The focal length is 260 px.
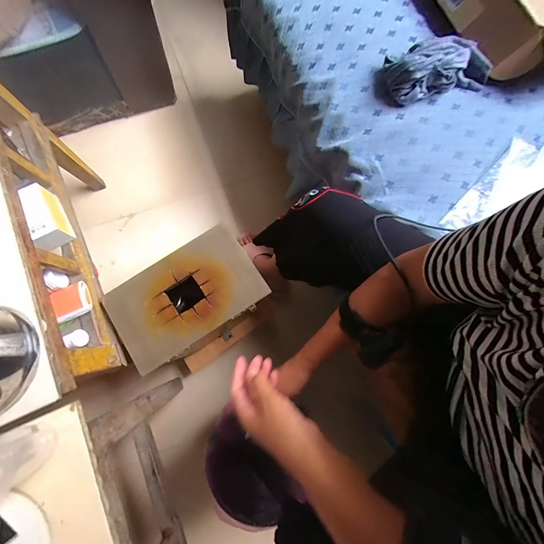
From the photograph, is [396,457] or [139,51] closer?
[396,457]

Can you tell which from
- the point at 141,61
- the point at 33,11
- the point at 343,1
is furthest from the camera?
the point at 141,61

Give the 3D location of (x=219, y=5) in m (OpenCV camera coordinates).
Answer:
(-0.200, -1.023, 1.000)

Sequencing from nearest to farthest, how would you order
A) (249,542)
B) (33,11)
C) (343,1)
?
(249,542) → (343,1) → (33,11)

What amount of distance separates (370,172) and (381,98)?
0.156 meters

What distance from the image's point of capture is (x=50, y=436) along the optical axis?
1.096 feet

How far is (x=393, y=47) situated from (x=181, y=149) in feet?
2.958

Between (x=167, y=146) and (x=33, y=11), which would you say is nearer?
(x=33, y=11)

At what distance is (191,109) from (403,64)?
2.867 ft

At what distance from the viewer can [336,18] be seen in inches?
23.35

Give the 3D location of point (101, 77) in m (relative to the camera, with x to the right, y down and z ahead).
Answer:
(-0.605, -0.690, 0.926)

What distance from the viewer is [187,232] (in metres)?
0.985

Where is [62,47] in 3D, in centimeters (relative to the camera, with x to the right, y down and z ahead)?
(-65.7, -70.4, 81.8)

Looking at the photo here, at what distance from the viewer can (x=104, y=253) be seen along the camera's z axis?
0.925 m

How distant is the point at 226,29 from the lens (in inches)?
37.11

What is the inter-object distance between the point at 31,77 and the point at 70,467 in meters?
1.147

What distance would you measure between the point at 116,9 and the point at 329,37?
0.670 meters

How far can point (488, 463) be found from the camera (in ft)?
0.882

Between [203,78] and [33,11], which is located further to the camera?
[203,78]

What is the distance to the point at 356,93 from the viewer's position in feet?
1.855

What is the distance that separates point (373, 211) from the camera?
19.65 inches

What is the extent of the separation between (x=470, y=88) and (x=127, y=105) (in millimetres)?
1140

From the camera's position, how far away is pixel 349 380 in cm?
86.1
